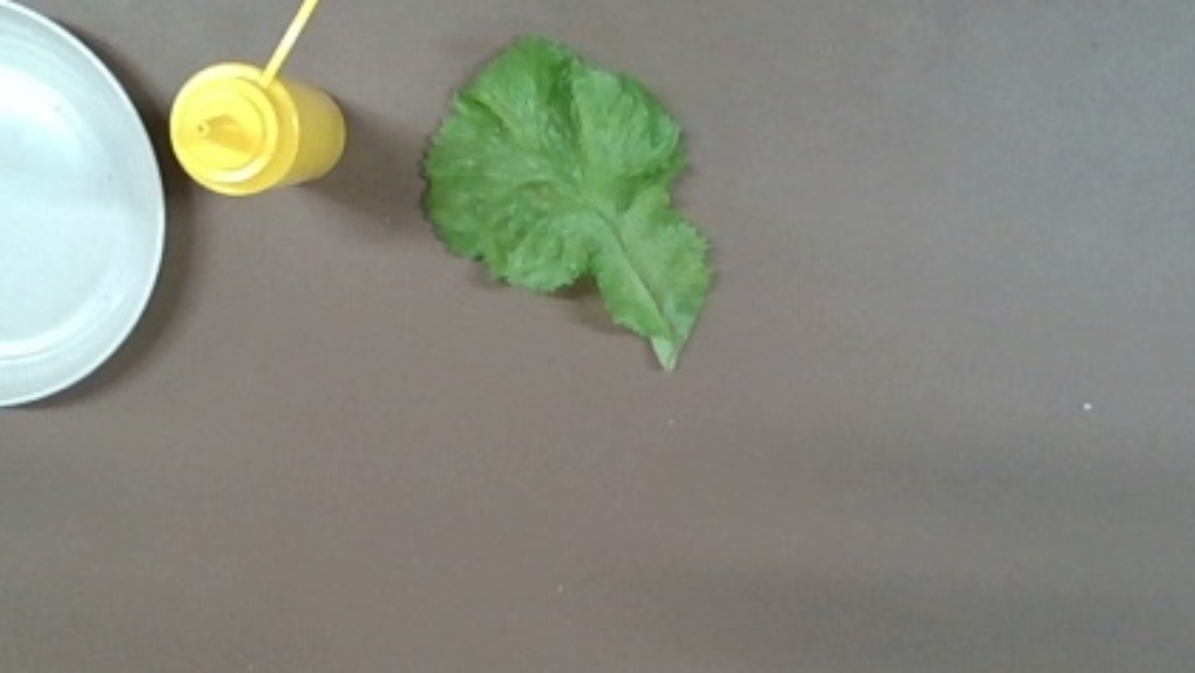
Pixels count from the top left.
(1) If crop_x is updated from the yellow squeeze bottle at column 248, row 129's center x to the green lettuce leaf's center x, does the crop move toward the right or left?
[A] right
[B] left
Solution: A
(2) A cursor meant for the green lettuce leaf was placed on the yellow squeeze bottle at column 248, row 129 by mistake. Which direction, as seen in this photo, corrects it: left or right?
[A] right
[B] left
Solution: A
